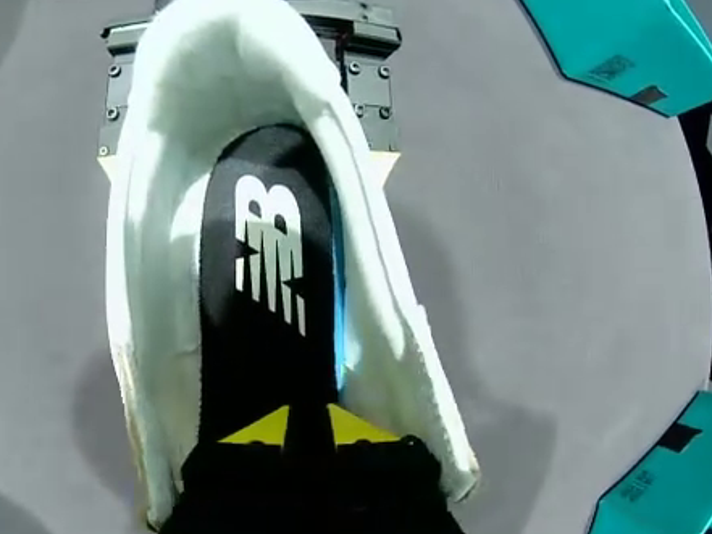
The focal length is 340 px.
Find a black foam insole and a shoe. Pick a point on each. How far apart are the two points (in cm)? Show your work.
Black foam insole: at (267, 258), depth ≈ 12.5 cm
Shoe: at (260, 296), depth ≈ 12.6 cm
Gap across the image ≈ 1.4 cm
Depth gap = 12.6 - 12.5 = 0.1 cm
Total distance = sqrt(gap across the image^2 + depth gap^2) = sqrt(1.4^2 + 0.1^2) = 1.4 cm
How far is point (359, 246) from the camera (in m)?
0.09
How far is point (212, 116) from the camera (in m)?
0.10
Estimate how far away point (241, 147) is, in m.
0.12
